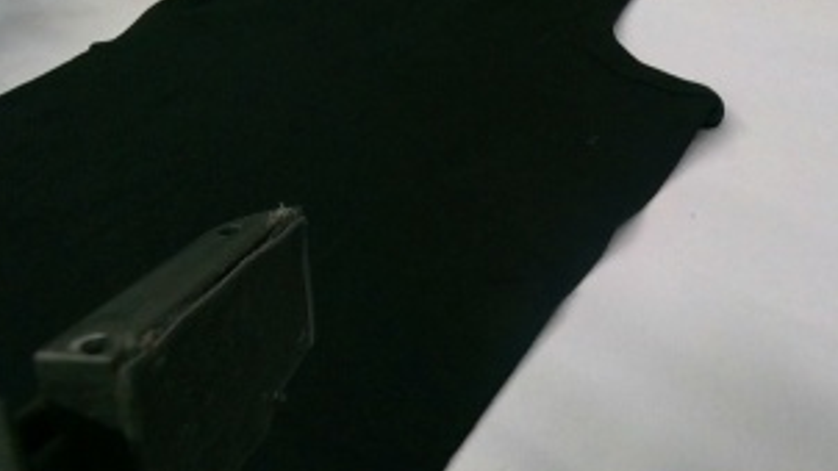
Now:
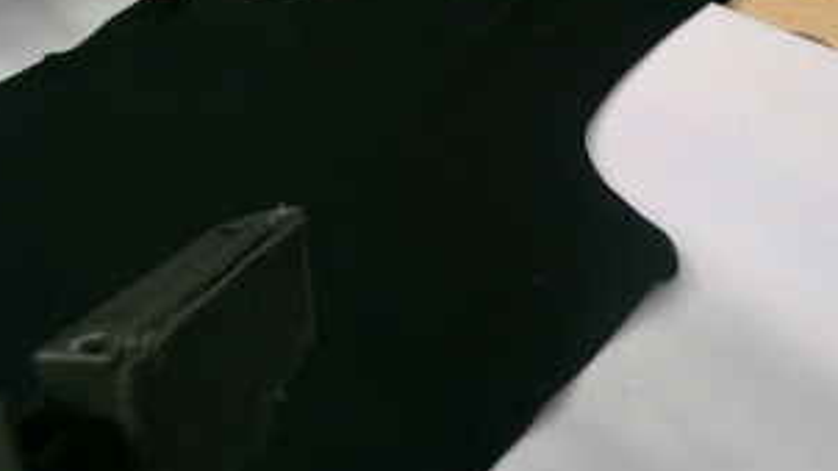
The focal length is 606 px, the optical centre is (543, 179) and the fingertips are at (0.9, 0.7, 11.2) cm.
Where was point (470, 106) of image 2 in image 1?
[499, 25]
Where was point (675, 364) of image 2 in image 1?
[738, 185]
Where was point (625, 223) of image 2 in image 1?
[666, 83]
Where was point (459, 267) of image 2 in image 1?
[512, 140]
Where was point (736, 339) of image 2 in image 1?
[793, 160]
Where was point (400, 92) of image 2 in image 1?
[431, 25]
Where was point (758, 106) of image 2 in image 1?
out of view
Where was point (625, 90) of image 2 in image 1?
out of view
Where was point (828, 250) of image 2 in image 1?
out of view
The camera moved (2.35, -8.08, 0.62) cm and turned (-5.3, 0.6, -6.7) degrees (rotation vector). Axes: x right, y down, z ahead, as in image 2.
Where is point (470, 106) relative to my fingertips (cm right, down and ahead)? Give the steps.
Same point in image 1: (499, 25)
Lens distortion: small
With the camera's turn undone = (499, 25) rotated by (5.3, -0.6, 6.7) degrees = (513, -41)
Shift in y = -41 - 106 = -147 px
Pixels from centre = -41 - 179 = -220 px
Depth = (focal length * move down - pixels from centre * move ahead) / shift = (606 * (-8.08) - (-220) * 0.62) / (-147) = (-4896.48 - (-136.4)) / (-147) = -4760.08 / (-147) = 32.4 cm
Right of the camera = (x - centre x) * depth / focal length = (470 - 543) * 32.4 / 606 = -3.9 cm
Down from the camera = (y - centre y) * depth / focal length = (106 - 179) * 32.4 / 606 = -3.9 cm
Offset = (right, down, depth) - fingertips = (-3.9, -3.9, 32.4) - (0.9, 0.7, 11.2) = (-4.8, -4.6, 21.2) cm
Would closing now pinch that exact spot? no
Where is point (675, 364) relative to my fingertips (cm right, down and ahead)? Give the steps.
Same point in image 1: (738, 185)
Lens distortion: small
With the camera's turn undone = (738, 185) rotated by (5.3, -0.6, 6.7) degrees = (733, 151)
Shift in y = 151 - 364 = -213 px
Pixels from centre = 151 - 179 = -28 px
Depth = (focal length * move down - pixels from centre * move ahead) / shift = (606 * (-8.08) - (-28) * 0.62) / (-213) = (-4896.48 - (-17.36)) / (-213) = -4879.12 / (-213) = 22.9 cm
Right of the camera = (x - centre x) * depth / focal length = (675 - 543) * 22.9 / 606 = 5.0 cm
Down from the camera = (y - centre y) * depth / focal length = (364 - 179) * 22.9 / 606 = 7.0 cm
Offset = (right, down, depth) - fingertips = (5.0, 7.0, 22.9) - (0.9, 0.7, 11.2) = (4.1, 6.3, 11.7) cm
Would closing now pinch that exact spot? no
